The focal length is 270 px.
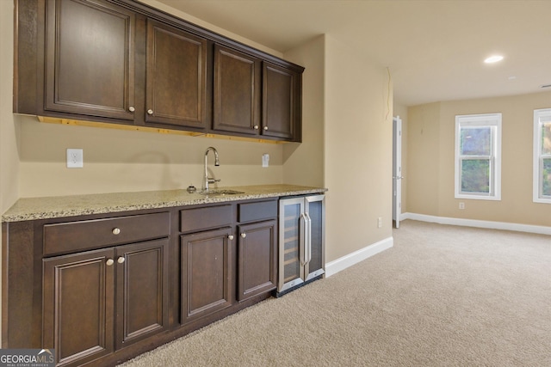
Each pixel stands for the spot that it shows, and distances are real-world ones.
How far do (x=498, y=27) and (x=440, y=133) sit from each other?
3245 mm

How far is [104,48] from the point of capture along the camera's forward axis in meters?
1.73

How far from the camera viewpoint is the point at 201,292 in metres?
1.89

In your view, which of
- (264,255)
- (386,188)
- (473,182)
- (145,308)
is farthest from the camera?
(473,182)

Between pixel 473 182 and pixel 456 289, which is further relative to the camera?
pixel 473 182

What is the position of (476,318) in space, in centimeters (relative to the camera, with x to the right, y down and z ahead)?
(154, 104, 207)

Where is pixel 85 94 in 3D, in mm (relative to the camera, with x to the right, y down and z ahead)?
(-1176, -549, 1668)

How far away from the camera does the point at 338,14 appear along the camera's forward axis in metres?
2.38

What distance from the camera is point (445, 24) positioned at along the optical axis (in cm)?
254

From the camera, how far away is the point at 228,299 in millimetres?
2051

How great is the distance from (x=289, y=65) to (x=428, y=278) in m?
2.66

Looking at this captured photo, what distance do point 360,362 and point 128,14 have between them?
266 cm

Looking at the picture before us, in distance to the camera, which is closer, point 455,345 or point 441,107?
point 455,345

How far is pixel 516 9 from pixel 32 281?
3.92 meters

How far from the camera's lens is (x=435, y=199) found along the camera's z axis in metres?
5.68

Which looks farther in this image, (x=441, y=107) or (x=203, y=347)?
(x=441, y=107)

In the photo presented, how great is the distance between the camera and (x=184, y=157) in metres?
2.44

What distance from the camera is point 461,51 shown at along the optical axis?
3.15m

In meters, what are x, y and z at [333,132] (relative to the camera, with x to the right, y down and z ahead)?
(0.62, -0.54, 2.88)

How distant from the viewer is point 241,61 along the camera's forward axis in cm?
243

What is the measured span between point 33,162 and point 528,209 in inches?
273

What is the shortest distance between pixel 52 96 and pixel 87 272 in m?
1.02

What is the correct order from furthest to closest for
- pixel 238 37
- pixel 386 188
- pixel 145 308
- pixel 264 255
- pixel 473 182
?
1. pixel 473 182
2. pixel 386 188
3. pixel 238 37
4. pixel 264 255
5. pixel 145 308
